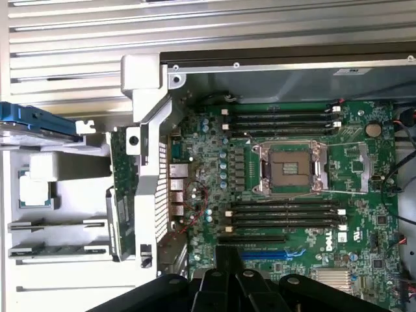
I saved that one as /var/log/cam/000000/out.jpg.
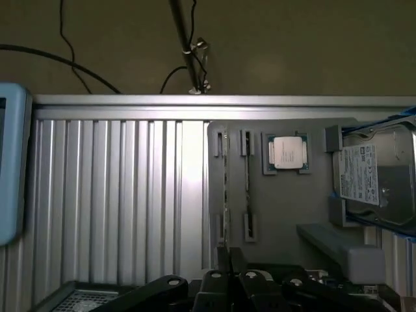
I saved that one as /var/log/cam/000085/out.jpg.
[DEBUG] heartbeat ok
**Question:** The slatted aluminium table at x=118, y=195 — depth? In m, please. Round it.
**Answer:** 0.36 m

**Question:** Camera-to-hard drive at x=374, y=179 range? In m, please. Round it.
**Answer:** 0.25 m

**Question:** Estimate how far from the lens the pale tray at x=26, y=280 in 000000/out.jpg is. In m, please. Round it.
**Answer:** 0.39 m

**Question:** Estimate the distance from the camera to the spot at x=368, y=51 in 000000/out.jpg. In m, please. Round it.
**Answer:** 0.20 m

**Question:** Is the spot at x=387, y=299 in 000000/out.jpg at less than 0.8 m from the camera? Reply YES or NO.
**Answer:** YES

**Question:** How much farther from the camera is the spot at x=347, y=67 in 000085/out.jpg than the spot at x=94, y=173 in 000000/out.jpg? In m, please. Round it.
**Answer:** 0.89 m

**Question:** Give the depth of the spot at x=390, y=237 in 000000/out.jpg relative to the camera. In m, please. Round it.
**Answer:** 0.34 m

